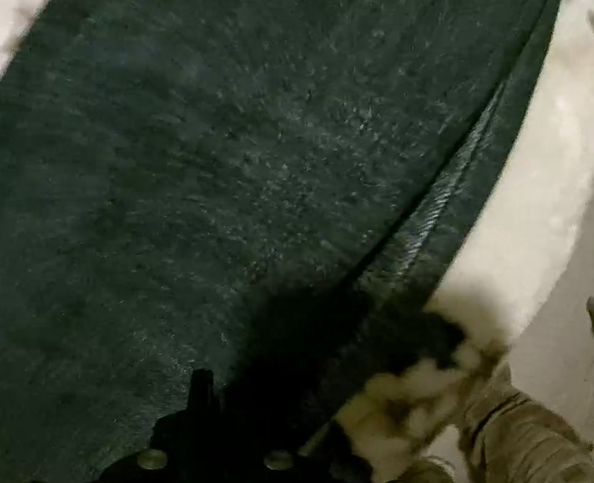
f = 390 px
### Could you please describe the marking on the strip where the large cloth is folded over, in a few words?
Fine, pale diagonal lines

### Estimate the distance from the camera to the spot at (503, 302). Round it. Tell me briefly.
Around 13 cm.

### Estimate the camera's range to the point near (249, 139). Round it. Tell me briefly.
13 cm, roughly.

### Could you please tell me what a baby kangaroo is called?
A baby kangaroo is called a joey.

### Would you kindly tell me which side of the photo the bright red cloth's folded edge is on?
The cloth is actually a dark greenish colour rather than bright red, and its folded edge is on the right.

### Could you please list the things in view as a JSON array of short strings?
["dark greenish cloth", "cream fluffy material with brown patches", "wrinkled brown fabric", "black gripper", "pale floor-like surface"]

